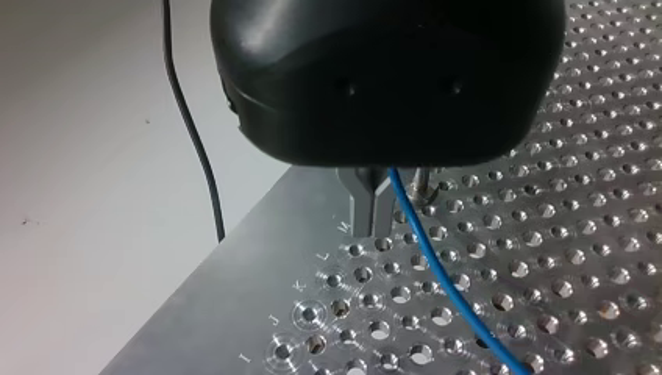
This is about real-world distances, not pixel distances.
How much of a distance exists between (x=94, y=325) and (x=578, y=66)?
3.111 ft

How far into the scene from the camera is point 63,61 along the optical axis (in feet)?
4.978

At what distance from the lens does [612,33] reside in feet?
1.097

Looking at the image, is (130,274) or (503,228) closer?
(503,228)

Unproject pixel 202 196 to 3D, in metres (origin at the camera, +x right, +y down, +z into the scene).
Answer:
(-0.317, -0.015, 1.122)

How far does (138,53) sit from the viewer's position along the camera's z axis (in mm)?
1519

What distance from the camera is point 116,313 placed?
95.0cm

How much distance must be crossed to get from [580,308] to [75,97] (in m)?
1.515

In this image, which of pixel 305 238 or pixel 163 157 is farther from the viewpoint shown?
pixel 163 157

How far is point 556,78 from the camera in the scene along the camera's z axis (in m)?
0.307

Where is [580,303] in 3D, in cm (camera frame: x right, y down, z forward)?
(10.8, 4.5, 21.1)

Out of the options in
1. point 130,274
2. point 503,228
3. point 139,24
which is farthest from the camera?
point 139,24

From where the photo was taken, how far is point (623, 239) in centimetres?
23.1

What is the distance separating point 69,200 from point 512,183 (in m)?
1.158

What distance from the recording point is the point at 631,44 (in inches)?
12.81

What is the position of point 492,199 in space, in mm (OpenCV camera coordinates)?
(82, -2, 250)

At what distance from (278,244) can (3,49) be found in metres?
1.819

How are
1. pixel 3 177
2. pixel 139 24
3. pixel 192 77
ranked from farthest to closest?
pixel 139 24
pixel 192 77
pixel 3 177

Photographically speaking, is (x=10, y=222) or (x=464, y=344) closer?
(x=464, y=344)

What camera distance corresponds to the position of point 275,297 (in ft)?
0.726

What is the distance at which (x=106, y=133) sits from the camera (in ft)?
4.236

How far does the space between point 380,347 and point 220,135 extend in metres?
1.096

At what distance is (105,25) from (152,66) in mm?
336
